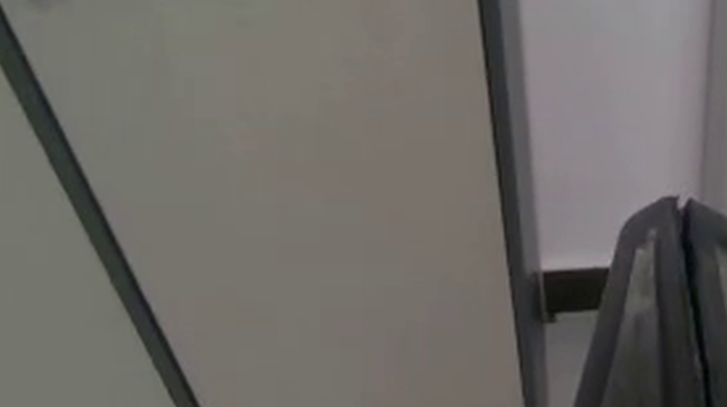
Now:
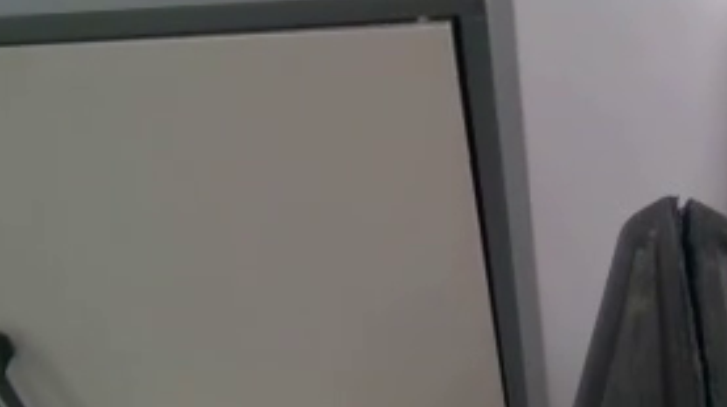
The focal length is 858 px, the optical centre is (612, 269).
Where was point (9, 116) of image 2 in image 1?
out of view
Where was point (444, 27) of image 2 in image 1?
out of view
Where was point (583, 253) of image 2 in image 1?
out of view
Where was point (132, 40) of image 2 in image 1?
out of view
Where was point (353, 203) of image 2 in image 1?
out of view
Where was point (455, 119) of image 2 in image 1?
out of view
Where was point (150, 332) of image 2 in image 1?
out of view
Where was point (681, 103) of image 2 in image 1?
out of view
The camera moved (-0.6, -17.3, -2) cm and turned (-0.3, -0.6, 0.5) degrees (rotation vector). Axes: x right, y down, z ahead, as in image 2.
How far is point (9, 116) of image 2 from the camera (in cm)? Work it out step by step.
Same point in image 1: out of view, so can't triangulate
Depth by eye ≈ 21.2 cm
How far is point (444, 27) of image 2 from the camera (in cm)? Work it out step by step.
Same point in image 1: out of view, so can't triangulate
Depth by eye ≈ 20.7 cm
